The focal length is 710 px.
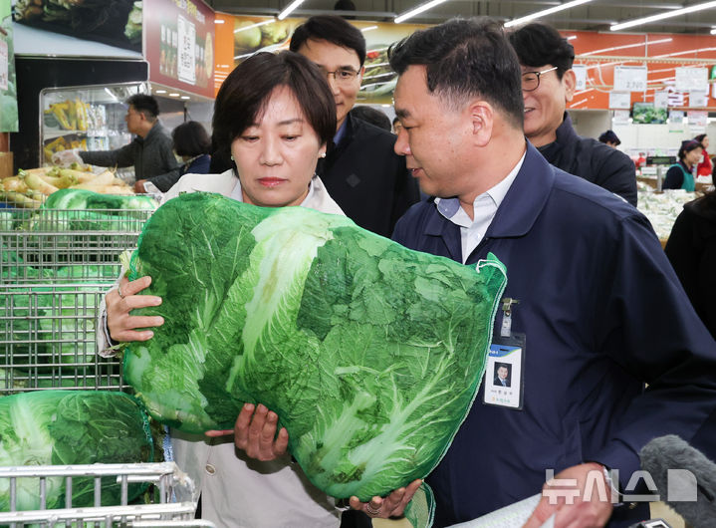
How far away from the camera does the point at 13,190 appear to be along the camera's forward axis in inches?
150

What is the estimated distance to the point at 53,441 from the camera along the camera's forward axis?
3.71 ft

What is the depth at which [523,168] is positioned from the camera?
4.28ft

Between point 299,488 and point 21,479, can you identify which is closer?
point 21,479

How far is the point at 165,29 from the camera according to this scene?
769cm

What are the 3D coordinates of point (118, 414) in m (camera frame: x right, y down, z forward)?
(-0.41, 0.26, 1.21)

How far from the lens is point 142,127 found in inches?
250

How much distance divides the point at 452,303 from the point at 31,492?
0.70 meters

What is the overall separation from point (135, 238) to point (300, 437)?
158cm

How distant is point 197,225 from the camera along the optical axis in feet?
3.37

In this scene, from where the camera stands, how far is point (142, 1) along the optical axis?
21.4 feet

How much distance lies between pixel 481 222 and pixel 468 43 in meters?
0.33

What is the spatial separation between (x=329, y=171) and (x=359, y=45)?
457 millimetres

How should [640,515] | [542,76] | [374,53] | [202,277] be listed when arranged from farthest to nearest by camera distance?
[374,53], [542,76], [640,515], [202,277]

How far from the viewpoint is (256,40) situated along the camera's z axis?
14.4m

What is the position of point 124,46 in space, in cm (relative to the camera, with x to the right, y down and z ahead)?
(-205, -191, 625)

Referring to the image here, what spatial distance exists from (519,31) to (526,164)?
154cm

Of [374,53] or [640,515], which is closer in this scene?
[640,515]

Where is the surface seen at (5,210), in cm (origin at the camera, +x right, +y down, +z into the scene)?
(-129, -19, 260)

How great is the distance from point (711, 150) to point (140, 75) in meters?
13.9

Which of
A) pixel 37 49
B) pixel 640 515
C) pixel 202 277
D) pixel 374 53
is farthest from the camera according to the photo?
pixel 374 53

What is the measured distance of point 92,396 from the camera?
1.22 m

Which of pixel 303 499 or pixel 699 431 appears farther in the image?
pixel 303 499
